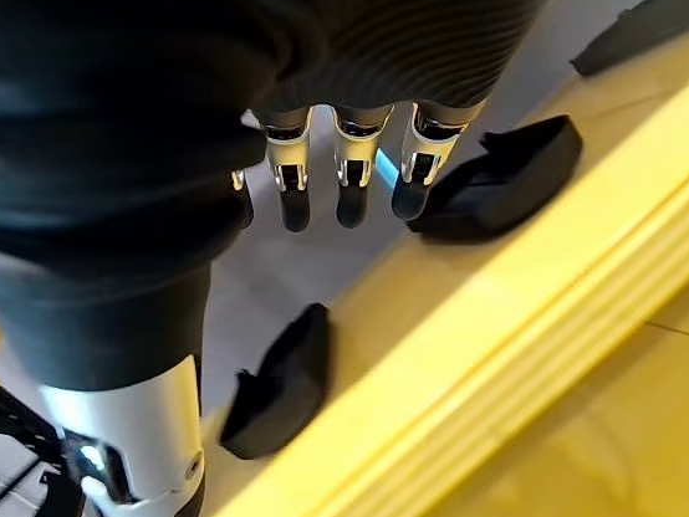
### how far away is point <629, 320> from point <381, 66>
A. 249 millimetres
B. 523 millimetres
A

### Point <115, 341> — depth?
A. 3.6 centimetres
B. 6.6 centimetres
B

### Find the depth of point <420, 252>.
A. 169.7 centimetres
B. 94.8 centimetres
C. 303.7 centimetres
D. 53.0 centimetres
D

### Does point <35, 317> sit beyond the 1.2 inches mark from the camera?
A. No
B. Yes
B

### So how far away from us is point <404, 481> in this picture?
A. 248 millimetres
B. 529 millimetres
A

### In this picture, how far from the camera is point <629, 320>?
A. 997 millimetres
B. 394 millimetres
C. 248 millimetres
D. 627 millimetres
C

